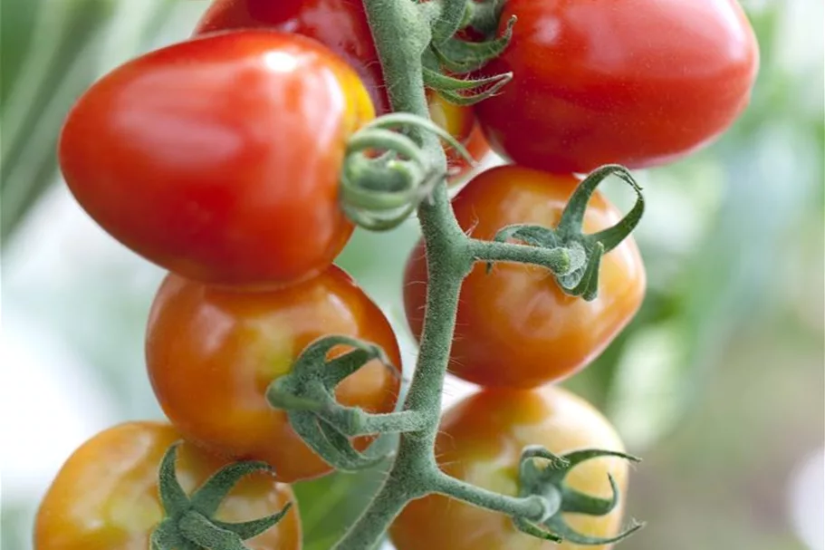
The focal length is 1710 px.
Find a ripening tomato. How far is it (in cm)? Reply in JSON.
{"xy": [220, 156], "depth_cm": 20.4}
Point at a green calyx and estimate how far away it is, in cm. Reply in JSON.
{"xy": [326, 409], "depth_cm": 22.6}
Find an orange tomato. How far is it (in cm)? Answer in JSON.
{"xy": [251, 355], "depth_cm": 23.5}
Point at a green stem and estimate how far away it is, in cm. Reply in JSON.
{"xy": [496, 499], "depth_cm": 23.8}
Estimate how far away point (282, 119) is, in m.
0.21
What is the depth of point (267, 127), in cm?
20.6
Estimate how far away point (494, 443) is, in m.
0.27
